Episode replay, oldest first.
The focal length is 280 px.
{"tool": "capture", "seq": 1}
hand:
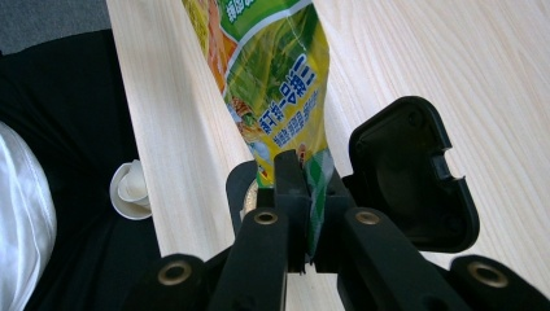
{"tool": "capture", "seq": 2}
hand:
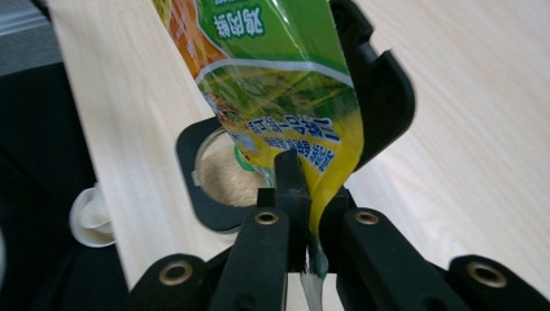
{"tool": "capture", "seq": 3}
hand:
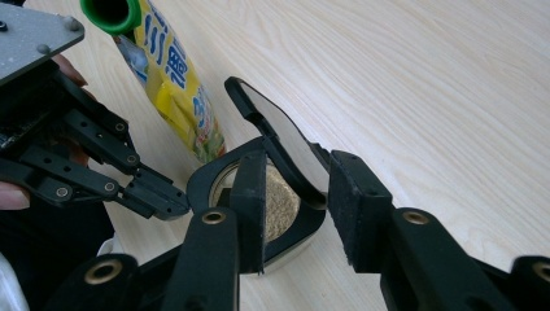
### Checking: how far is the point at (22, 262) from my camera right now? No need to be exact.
Approximately 305 millimetres

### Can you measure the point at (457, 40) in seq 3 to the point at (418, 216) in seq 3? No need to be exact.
Approximately 353 millimetres

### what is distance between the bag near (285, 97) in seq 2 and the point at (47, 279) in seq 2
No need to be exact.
Approximately 368 millimetres

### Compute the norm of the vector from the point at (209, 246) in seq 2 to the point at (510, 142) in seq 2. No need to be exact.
Approximately 316 millimetres

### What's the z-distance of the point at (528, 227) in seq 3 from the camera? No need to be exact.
Approximately 239 millimetres

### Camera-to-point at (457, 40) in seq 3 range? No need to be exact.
Approximately 333 millimetres

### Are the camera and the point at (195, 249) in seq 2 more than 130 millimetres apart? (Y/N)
Y

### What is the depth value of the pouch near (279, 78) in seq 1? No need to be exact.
Approximately 83 millimetres

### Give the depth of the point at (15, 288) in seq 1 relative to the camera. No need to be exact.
Approximately 283 millimetres

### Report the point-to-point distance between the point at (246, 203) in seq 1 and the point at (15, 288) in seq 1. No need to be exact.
Approximately 281 millimetres

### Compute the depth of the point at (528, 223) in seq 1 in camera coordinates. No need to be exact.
Approximately 275 millimetres

